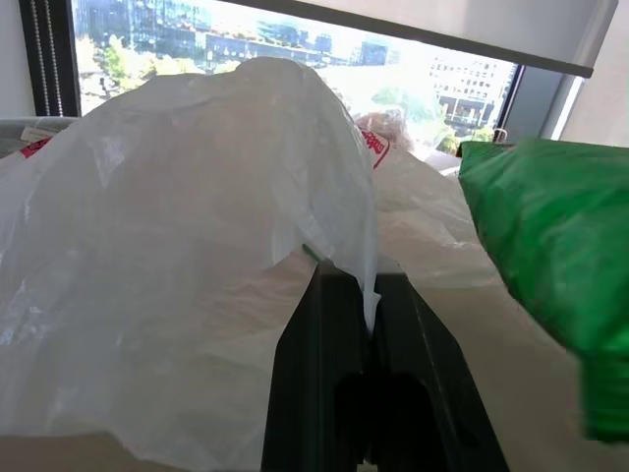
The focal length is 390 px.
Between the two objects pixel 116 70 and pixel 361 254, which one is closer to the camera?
pixel 361 254

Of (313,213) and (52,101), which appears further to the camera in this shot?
(52,101)

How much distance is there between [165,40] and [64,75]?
239 millimetres

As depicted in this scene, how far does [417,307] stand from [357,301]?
0.011m

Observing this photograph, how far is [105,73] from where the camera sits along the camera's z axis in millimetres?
790

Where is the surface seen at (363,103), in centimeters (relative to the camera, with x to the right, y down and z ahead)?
(8.4, -23.3, 67.5)

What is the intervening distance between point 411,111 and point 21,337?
70.7 centimetres

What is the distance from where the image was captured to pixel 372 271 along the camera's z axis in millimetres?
75

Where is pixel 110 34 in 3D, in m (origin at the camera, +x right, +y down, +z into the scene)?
(-0.404, -0.402, 0.760)

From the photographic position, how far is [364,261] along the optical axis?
78 millimetres

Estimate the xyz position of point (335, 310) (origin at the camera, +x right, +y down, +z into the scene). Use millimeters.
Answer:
(4, 13, 68)

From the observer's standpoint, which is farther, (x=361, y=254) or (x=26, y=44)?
(x=26, y=44)

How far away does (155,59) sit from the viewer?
82.2 cm

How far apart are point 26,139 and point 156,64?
48.8cm

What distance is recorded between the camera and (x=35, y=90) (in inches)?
25.30

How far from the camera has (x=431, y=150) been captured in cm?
73.8

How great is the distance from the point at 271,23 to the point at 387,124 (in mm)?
416

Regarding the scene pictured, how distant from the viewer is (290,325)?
72 millimetres

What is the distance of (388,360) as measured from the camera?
61mm

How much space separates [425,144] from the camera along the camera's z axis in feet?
2.349

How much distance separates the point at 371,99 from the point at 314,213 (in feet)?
2.111
